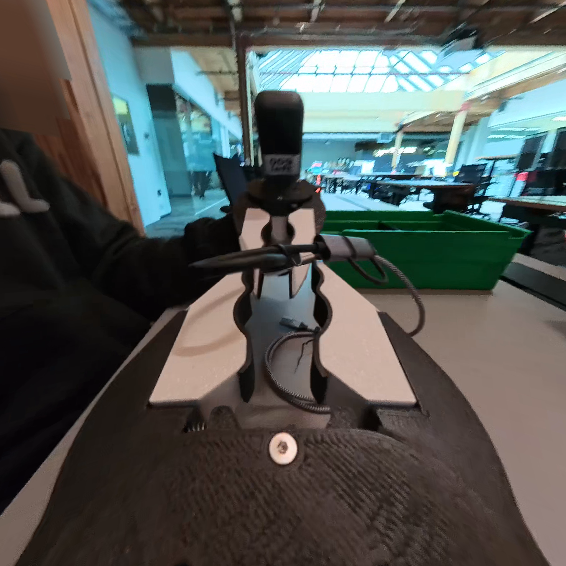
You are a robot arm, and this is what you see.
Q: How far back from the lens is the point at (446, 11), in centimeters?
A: Roughly 391.4 centimeters.
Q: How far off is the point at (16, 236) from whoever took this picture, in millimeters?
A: Roughly 229 millimeters.
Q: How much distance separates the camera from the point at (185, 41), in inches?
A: Roughly 156.2 inches.
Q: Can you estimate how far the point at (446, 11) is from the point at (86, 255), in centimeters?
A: Roughly 642.5 centimeters.
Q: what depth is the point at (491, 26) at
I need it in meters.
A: Roughly 4.061 meters.
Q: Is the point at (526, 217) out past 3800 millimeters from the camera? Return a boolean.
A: False
